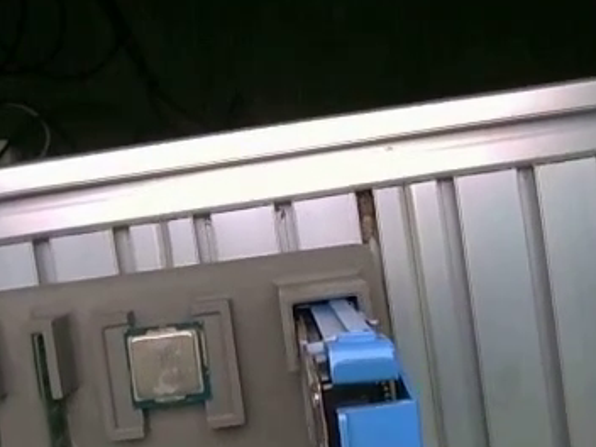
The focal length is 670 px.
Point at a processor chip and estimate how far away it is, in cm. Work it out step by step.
Position in the image: (168, 371)
Endpoints: (163, 327), (171, 403)
Size in the image = √((171 - 163)² + (403 - 327)²) = 76 px
True size ≈ 3.6 cm
Distance = focal length · true size / size in the image = 670 · 3.6 / 76 = 31.7 cm
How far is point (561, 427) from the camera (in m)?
0.332
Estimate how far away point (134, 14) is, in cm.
114.3
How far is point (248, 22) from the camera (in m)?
1.145
